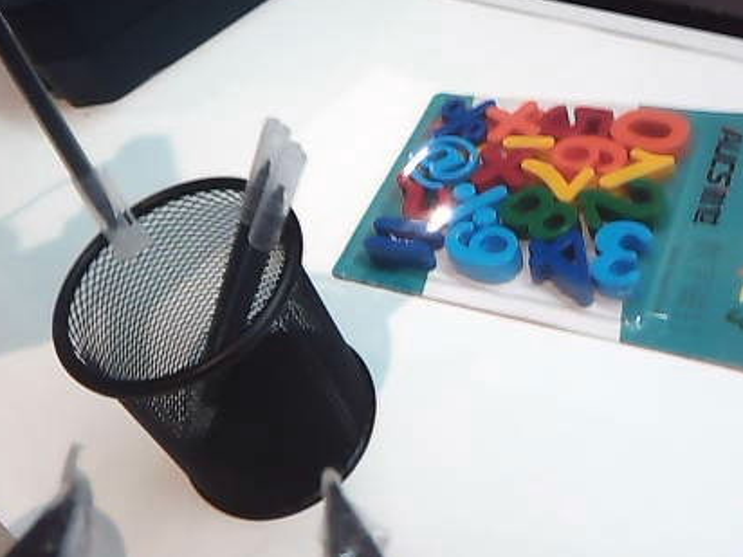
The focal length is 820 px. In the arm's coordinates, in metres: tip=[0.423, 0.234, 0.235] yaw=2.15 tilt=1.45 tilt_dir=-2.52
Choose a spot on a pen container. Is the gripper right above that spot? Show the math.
Pen container: pixel (217, 366)
Going straight down, the gripper lands: below the image
Error right in the image ~ -0.047 m
Error up in the image ~ 0.101 m
Image right, in the arm's axes = (cos(yaw), sin(yaw)) = (cos(2.15), sin(2.15)) = (-0.547, 0.837)
Image up, in the arm's axes = (-sin(yaw), cos(yaw)) = (-0.837, -0.547)
Move = error right * image right + error up * image up = -0.047 * (-0.547, 0.837) + 0.101 * (-0.837, -0.547) = (-0.059, -0.095) m
New position = tip + move = (0.423, 0.234) + (-0.059, -0.095) = (0.364, 0.139) m
Length of the move = sqrt((-0.059)**2 + (-0.095)**2) = 0.112 m
Lined up (within 0.02 m)? 0.112 >= 0.02, so no
